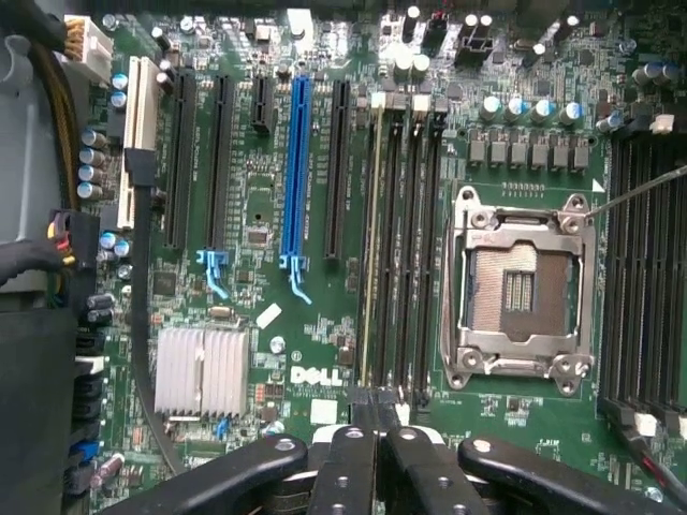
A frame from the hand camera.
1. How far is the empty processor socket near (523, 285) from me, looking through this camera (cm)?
around 21.3cm
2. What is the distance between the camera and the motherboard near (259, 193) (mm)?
around 221mm
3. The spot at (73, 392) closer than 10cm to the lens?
no
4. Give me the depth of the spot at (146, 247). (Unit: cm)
around 21.4cm
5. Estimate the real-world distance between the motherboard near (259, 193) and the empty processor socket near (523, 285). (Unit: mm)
around 143mm
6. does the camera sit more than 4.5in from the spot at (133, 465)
yes
